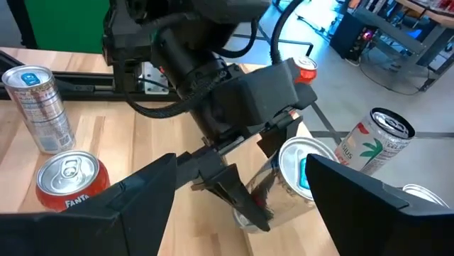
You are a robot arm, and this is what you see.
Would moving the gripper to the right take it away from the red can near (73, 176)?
Yes.
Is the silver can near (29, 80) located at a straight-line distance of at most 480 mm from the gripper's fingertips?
Yes.
